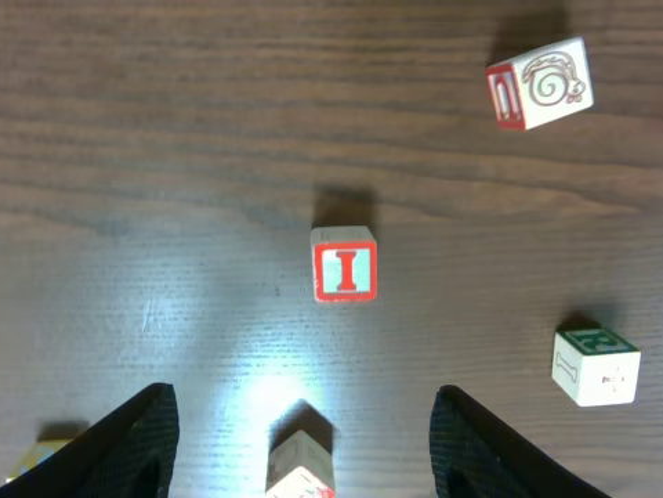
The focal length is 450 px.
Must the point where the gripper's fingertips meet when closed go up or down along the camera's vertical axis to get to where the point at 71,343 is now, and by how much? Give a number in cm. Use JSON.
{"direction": "down", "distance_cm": 2.1}

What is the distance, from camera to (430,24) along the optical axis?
0.709 ft

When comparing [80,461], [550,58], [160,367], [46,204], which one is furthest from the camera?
[160,367]

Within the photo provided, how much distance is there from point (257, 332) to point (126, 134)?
127 mm

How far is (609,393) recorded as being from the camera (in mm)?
247

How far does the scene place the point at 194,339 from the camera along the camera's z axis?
254mm

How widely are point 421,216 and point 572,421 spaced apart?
0.17 m

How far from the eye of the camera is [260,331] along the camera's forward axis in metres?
0.26

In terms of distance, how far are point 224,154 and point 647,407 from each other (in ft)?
0.97

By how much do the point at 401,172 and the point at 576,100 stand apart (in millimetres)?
82

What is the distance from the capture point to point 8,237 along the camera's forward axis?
22.9 cm

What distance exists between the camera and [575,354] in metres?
0.25

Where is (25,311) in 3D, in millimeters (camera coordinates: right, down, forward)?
(-174, 36, 242)

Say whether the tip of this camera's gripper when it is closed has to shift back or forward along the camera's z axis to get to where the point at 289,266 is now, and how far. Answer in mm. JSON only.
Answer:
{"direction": "forward", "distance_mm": 150}

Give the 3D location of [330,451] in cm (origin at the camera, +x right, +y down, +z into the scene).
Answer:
(-0.1, 12.7, 28.2)

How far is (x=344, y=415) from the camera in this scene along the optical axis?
275mm

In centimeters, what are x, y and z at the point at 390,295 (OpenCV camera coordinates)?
(3.2, 2.6, 25.4)

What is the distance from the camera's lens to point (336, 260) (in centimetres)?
21.5

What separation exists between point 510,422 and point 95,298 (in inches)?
10.18

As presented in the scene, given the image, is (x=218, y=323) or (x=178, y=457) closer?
(x=218, y=323)

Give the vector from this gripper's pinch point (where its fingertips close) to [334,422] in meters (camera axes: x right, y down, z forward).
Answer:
(0.009, 0.073, 0.181)

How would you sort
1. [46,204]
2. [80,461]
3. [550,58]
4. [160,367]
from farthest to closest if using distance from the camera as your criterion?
[160,367] > [46,204] > [550,58] > [80,461]

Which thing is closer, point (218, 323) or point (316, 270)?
point (316, 270)

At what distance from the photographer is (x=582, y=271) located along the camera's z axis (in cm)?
25.9

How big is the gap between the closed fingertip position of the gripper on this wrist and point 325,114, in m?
0.16

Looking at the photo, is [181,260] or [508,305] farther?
[508,305]

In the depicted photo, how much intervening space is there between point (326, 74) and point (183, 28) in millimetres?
72
